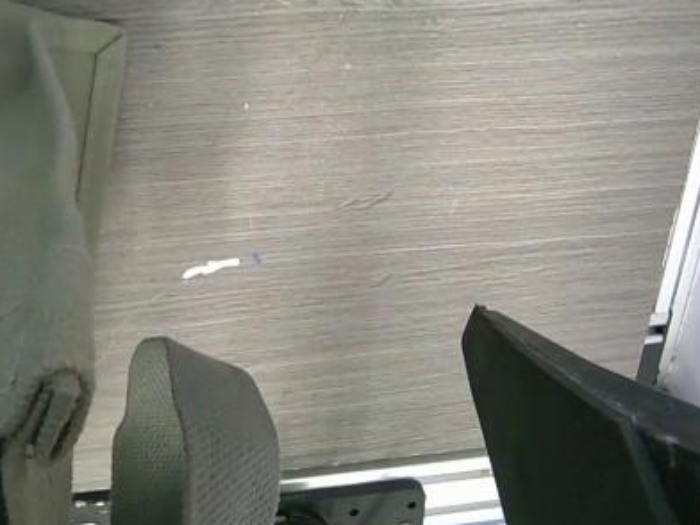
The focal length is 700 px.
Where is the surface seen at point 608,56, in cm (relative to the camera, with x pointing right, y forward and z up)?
(13.6, 38.5, 11.0)

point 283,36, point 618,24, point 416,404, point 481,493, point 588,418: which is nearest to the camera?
point 588,418

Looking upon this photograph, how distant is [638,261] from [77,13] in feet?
1.16

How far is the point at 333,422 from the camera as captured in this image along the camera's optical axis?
17.76 inches

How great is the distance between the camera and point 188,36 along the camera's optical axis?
0.33 m

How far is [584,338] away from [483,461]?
0.11 m

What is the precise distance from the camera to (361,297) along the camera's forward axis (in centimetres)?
41.5

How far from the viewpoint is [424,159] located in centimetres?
38.5

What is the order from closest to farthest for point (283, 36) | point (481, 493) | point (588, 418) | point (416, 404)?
point (588, 418)
point (283, 36)
point (416, 404)
point (481, 493)

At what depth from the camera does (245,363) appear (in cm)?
41.6

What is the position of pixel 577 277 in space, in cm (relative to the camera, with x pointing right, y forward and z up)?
(13.7, 44.5, -0.9)

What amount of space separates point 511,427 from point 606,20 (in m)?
0.31

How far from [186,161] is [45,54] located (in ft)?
0.28

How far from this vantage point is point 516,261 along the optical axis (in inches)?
16.93

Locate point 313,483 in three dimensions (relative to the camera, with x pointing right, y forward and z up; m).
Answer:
(-0.025, 0.469, -0.146)

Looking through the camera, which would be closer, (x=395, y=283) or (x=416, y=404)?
(x=395, y=283)

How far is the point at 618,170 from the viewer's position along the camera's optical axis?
41.8 cm

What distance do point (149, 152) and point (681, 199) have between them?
1.026 ft

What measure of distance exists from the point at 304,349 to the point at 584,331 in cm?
18.2

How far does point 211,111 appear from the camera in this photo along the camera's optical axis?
0.34 m

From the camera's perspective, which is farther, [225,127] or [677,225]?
[677,225]

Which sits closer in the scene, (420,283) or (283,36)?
(283,36)

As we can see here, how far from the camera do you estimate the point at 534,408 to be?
119 mm
